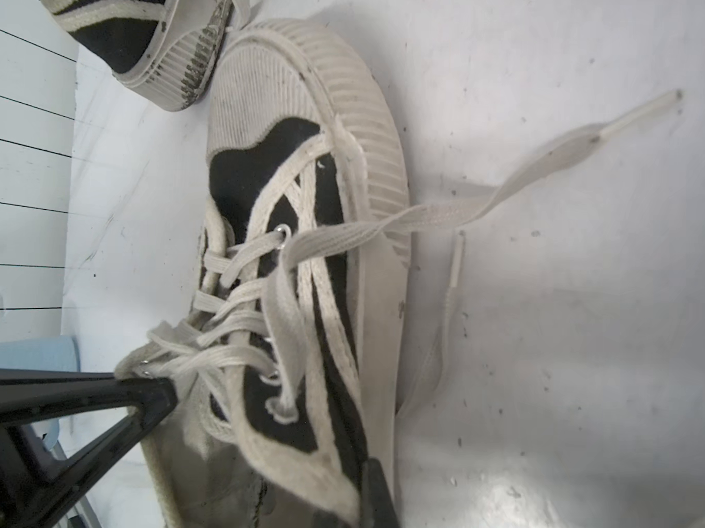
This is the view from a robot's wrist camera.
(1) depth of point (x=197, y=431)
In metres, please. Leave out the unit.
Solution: 0.15
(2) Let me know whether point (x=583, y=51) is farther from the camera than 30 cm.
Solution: nope
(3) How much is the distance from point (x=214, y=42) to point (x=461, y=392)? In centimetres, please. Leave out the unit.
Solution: 25
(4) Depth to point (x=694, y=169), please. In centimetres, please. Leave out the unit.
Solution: 9
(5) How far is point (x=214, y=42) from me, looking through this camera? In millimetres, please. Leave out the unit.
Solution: 235
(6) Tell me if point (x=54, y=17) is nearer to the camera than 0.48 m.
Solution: yep
